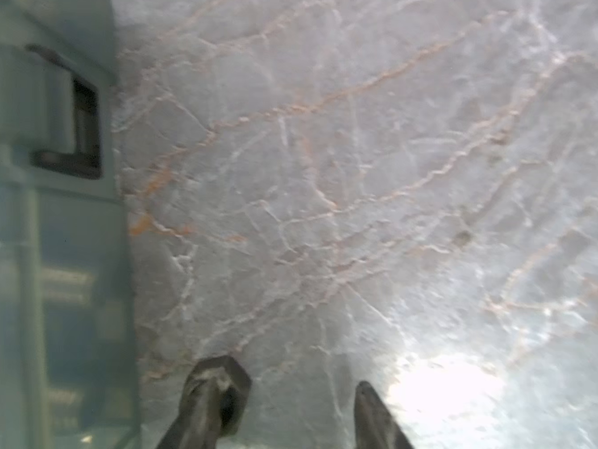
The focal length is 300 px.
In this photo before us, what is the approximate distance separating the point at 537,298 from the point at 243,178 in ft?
0.349

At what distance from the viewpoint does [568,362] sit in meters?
0.103

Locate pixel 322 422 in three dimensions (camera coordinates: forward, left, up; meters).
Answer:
(0.106, -0.008, -0.065)

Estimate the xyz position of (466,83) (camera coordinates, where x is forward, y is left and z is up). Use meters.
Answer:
(0.103, -0.056, 0.044)

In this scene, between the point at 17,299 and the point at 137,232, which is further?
the point at 137,232

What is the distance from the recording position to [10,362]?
5.9 cm

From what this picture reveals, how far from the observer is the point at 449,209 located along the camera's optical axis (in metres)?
0.104

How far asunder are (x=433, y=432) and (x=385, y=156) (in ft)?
0.295

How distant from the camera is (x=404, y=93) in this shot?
0.104 m

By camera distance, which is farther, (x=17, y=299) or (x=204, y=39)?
(x=204, y=39)

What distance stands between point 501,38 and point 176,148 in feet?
0.383

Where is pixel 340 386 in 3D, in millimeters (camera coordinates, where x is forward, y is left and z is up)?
(106, -14, -53)

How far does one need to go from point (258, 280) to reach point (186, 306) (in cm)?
2.8

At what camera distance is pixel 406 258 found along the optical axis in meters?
0.104

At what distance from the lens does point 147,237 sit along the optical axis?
10.7cm

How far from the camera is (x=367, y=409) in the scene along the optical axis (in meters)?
0.080

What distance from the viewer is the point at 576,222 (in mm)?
103

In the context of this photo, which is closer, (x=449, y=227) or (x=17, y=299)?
(x=17, y=299)

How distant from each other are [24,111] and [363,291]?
103 mm

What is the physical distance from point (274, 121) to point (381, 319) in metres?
0.074

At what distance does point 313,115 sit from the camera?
10.5 cm
